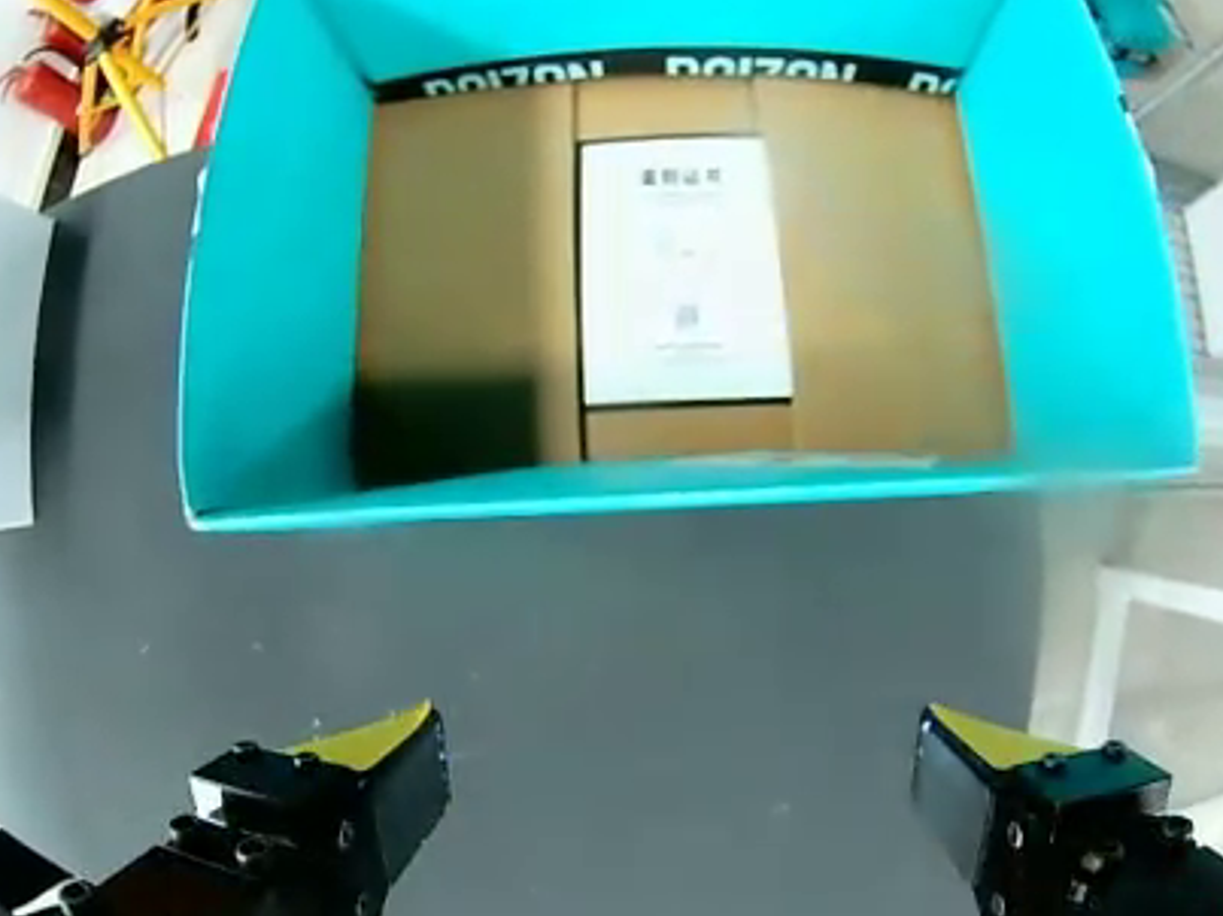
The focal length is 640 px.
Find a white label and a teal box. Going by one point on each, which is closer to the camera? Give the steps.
White label: at (687, 323), depth: about 34.7 cm
Teal box: at (435, 1), depth: about 25.1 cm
Comparison: 25.1 < 34.7
Answer: teal box
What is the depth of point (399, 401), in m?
0.34
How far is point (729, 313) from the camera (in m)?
0.35
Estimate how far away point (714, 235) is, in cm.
34.6
